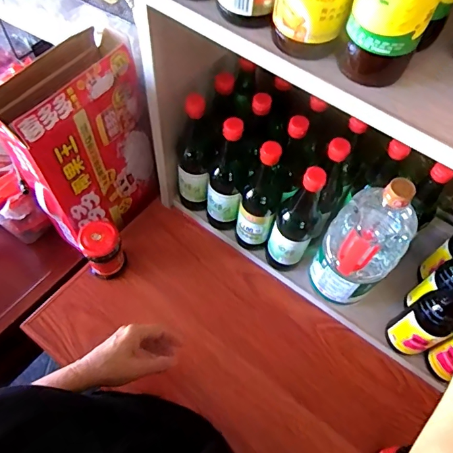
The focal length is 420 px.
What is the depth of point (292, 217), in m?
0.648
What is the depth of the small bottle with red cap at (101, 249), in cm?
72.6
